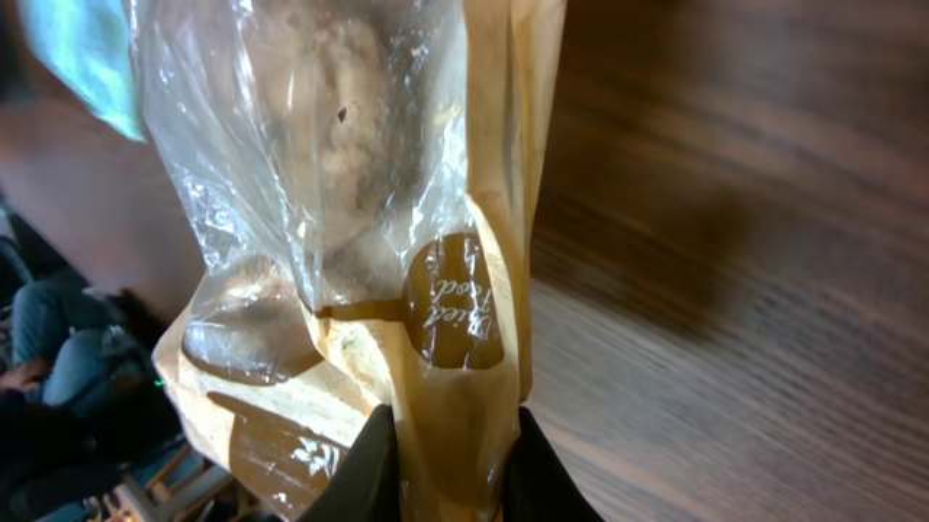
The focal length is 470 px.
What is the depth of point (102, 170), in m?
0.414
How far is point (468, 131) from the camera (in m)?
0.083
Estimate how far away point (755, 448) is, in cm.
14.6
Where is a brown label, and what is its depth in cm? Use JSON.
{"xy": [450, 319], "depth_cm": 8.5}
